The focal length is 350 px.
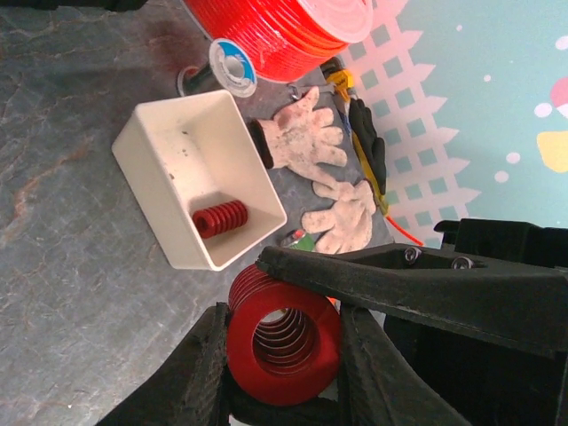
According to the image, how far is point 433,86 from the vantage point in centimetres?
61.9

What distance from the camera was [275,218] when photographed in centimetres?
36.5

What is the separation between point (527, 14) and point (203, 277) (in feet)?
1.942

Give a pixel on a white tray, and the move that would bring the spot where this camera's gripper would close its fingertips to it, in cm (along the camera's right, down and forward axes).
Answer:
[161, 133], offset (-13.1, -11.8, 25.5)

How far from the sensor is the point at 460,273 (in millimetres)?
99

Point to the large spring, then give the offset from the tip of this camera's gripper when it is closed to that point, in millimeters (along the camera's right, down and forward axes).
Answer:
[240, 341], offset (-13, -3, -10)

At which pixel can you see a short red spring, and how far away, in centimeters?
(220, 219), 35.1 centimeters

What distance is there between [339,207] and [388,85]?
0.280 metres

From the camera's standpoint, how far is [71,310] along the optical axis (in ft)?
0.861

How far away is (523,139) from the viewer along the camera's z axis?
57.2cm

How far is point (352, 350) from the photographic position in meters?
0.079

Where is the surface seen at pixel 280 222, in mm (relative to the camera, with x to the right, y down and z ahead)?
(-9, 6, 358)

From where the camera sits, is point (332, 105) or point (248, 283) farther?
point (332, 105)

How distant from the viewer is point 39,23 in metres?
0.295

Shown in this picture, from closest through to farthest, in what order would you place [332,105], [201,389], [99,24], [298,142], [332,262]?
1. [201,389]
2. [332,262]
3. [99,24]
4. [298,142]
5. [332,105]

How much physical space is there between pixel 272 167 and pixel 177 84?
15.0cm

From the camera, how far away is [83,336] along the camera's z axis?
0.866 feet

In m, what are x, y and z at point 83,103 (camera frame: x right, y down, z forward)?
(-0.183, -0.101, 0.306)

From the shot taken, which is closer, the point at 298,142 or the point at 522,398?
the point at 522,398
